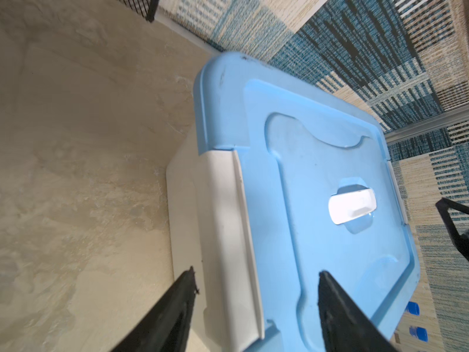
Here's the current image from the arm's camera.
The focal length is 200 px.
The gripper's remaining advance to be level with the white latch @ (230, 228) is 20 mm.
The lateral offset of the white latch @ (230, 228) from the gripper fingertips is 13 mm to the left.
